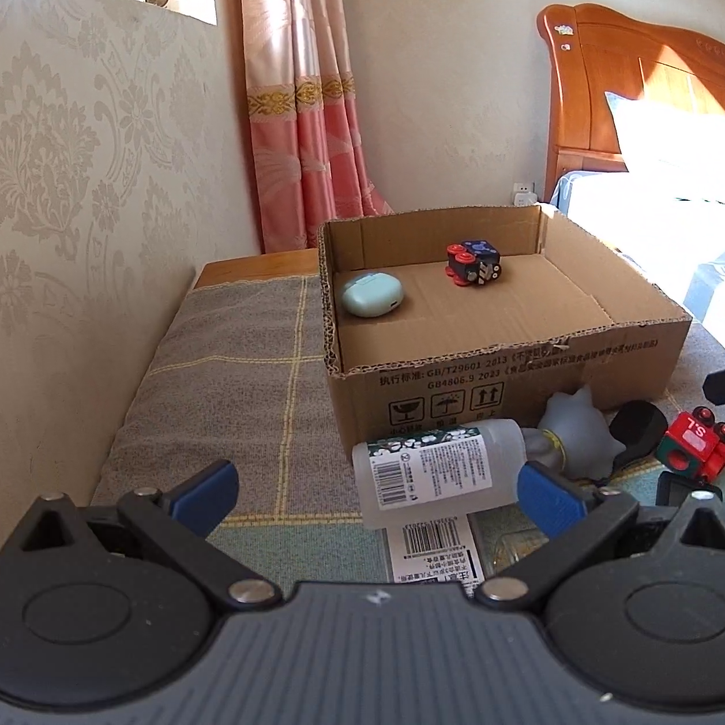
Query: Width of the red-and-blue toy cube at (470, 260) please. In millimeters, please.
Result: Approximately 52 mm.
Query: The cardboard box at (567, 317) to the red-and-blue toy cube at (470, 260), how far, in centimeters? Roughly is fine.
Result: It's about 11 cm.
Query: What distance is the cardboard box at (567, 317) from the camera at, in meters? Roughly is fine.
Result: It's 0.36 m away.
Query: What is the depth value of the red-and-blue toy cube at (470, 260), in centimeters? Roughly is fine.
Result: It's 40 cm away.
